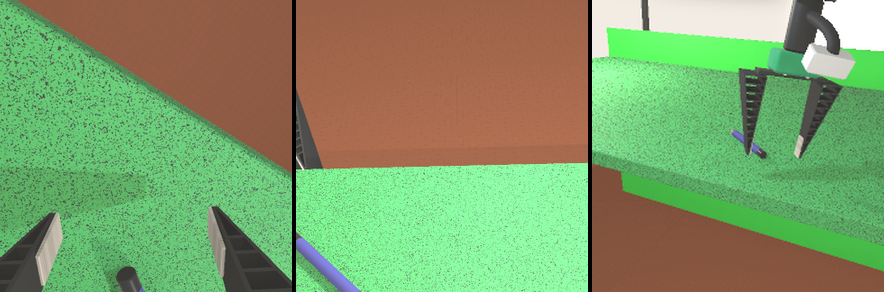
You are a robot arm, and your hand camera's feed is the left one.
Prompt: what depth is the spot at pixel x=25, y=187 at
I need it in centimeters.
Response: Close to 20.7 cm.

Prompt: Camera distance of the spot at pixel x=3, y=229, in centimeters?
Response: About 21.6 cm from the camera.

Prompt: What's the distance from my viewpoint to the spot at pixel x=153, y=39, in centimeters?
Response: Looks like 104.2 cm.

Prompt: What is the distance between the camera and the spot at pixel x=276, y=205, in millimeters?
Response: 233 mm.

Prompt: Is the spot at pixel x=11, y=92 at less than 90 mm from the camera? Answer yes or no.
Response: no

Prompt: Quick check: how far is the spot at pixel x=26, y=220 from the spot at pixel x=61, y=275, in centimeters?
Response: roughly 5.2 cm

